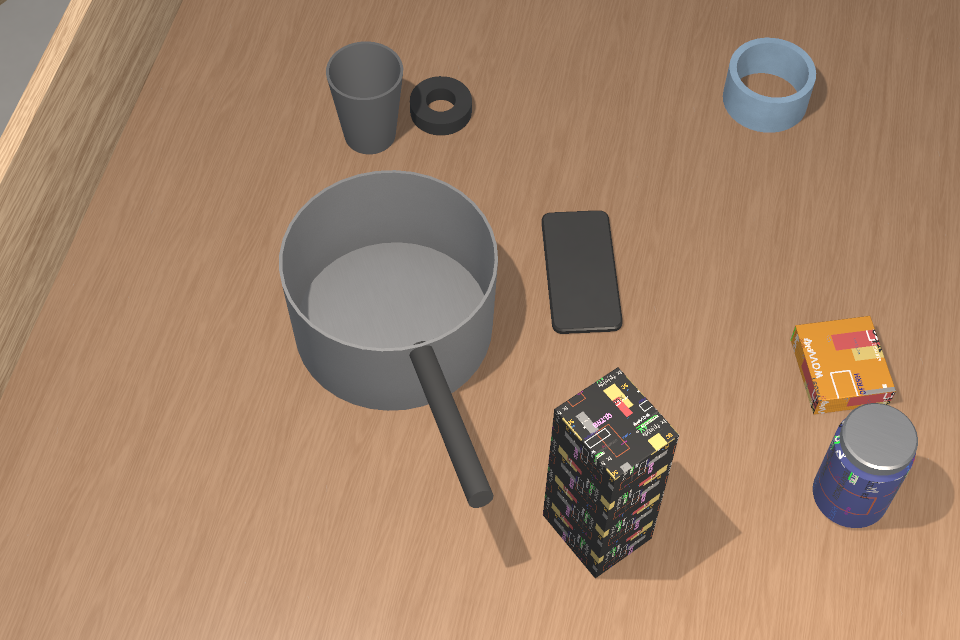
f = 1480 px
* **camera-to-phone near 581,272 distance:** 4.8 ft.
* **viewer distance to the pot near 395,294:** 4.8 ft.
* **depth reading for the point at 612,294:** 4.8 ft.
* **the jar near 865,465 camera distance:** 4.1 ft.
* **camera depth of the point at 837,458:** 4.2 ft.
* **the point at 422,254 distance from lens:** 4.9 ft.
